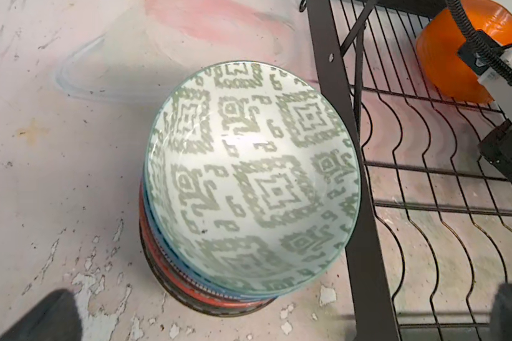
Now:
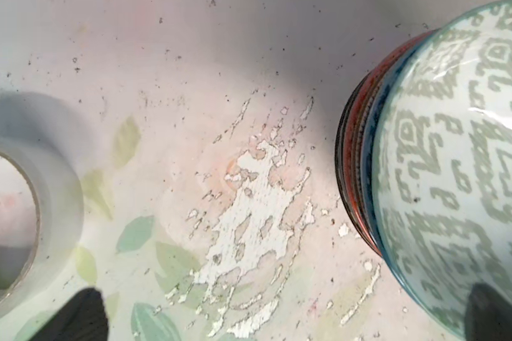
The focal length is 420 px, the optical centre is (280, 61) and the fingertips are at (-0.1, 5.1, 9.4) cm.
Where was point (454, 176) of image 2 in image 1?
[230, 207]
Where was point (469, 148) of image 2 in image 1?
[236, 185]
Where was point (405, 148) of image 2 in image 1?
[186, 195]
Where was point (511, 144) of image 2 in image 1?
[263, 173]
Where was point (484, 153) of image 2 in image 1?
[247, 184]
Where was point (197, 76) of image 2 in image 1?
out of view
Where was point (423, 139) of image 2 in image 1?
[199, 186]
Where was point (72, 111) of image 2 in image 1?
out of view
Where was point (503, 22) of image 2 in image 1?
[218, 81]
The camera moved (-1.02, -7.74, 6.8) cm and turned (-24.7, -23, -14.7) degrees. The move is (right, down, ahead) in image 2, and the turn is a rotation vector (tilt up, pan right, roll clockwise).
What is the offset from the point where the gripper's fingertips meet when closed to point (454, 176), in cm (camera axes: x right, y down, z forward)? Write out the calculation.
Same point in image 1: (230, 207)
Lens distortion: small
Corrected for the turn = (230, 207) rotated by (24.7, 23, 14.7) degrees = (389, 26)
Disparity in y = 26 - 176 = -150 px
Pixels from centre = 26 - 61 = -35 px
Depth = (focal length * move down - pixels from centre * move ahead) / disparity = (420 * (-7.74) - (-35) * 6.8) / (-150) = (-3250.8 - (-238)) / (-150) = -3012.8 / (-150) = 20.1 cm
Right of the camera ~ 8.3 cm
Down from the camera ~ 5.1 cm
From the fingertips = (right, down, depth) - fingertips = (8.3, 5.1, 20.1) - (-0.1, 5.1, 9.4) = (8.4, 0.0, 10.7) cm
If I closed now, would that point be between the fingertips? no
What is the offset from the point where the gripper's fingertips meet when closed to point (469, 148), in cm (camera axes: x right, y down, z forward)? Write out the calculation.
Same point in image 1: (236, 185)
Lens distortion: small
Corrected for the turn = (236, 185) rotated by (24.7, 23, 14.7) degrees = (401, 8)
Disparity in y = 8 - 148 = -140 px
Pixels from centre = 8 - 61 = -53 px
Depth = (focal length * move down - pixels from centre * move ahead) / disparity = (420 * (-7.74) - (-53) * 6.8) / (-140) = (-3250.8 - (-360.4)) / (-140) = -2890.4 / (-140) = 20.6 cm
Right of the camera ~ 9.3 cm
Down from the camera ~ 4.0 cm
From the fingertips = (right, down, depth) - fingertips = (9.3, 4.0, 20.6) - (-0.1, 5.1, 9.4) = (9.4, -1.1, 11.2) cm
If I closed now, would that point be between the fingertips? no
